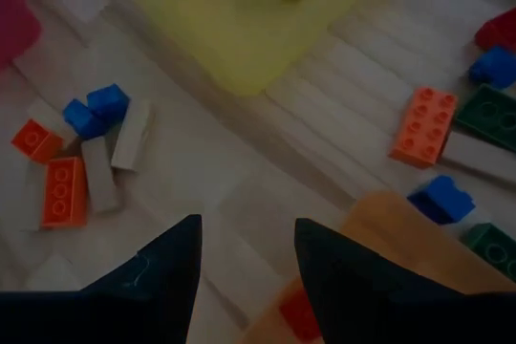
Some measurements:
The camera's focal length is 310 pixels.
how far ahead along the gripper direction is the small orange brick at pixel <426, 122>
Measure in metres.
Approximately 0.16 metres
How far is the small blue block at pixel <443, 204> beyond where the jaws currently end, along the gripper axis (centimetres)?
Approximately 11 centimetres
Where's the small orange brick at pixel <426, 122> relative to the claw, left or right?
Right
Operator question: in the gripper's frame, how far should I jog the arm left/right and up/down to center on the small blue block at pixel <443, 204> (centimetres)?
15 centimetres right; 5 centimetres down
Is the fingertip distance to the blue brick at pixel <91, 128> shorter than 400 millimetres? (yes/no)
Yes
